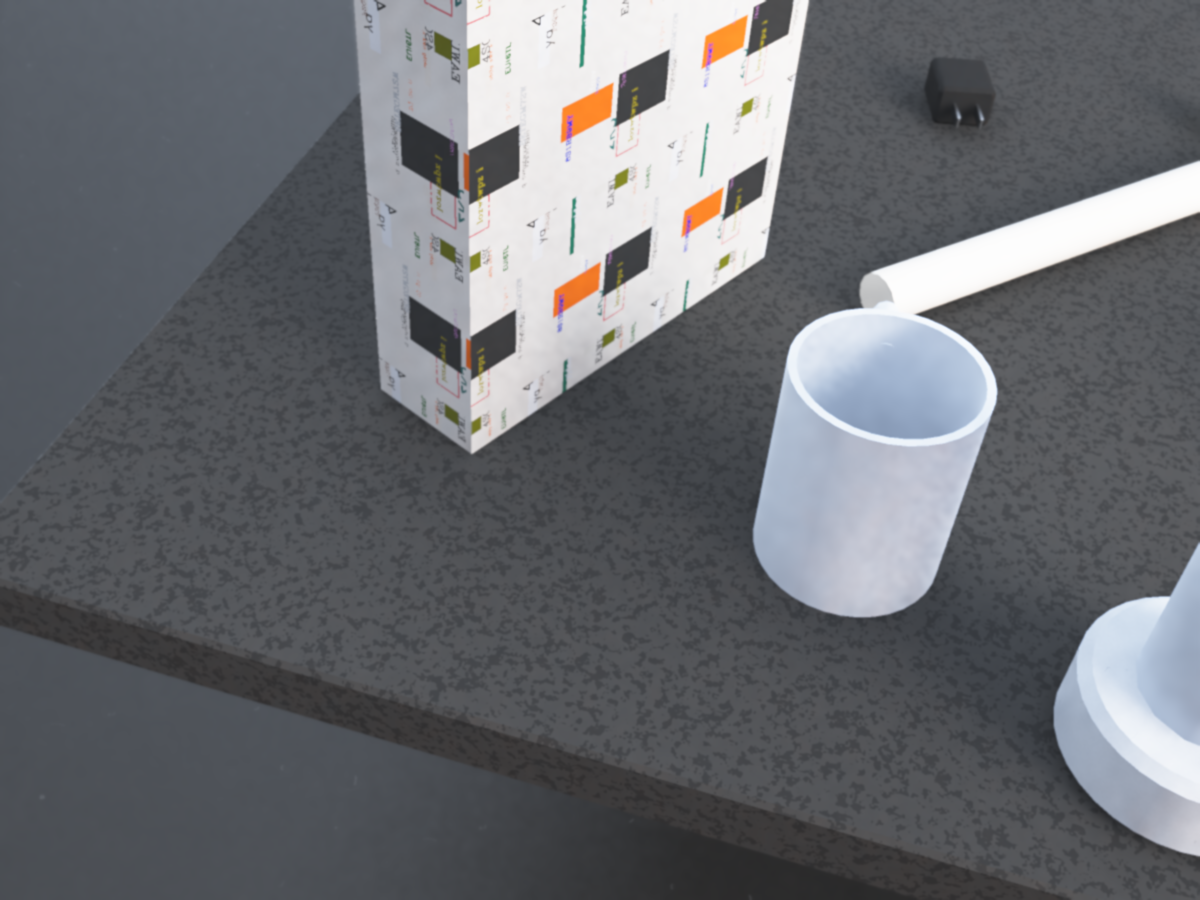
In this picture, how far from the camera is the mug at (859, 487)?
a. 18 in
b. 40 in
a
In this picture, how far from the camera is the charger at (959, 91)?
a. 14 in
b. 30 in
b
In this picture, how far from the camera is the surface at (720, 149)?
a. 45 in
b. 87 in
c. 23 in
c
